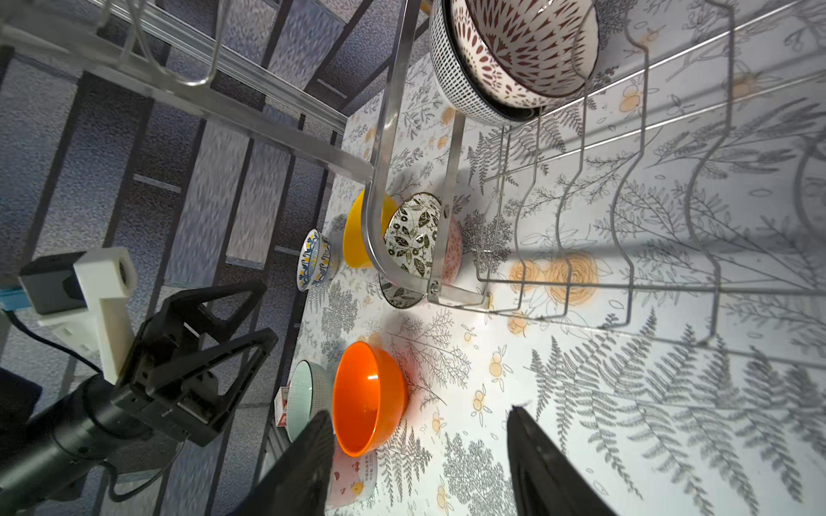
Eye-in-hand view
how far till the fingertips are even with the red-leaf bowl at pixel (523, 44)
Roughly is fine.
21 cm.
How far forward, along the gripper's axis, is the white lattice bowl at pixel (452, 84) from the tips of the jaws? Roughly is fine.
16 cm.
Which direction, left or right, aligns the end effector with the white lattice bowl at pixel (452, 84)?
Right.
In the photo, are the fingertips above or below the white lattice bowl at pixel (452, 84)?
Below.
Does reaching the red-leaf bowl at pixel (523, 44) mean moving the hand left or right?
Right.
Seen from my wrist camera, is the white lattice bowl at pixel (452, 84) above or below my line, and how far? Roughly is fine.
Up 10 cm.
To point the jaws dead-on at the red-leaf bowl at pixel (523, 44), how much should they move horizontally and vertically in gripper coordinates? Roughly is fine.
Right 8 cm and up 13 cm.
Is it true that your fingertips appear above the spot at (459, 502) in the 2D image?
Yes.
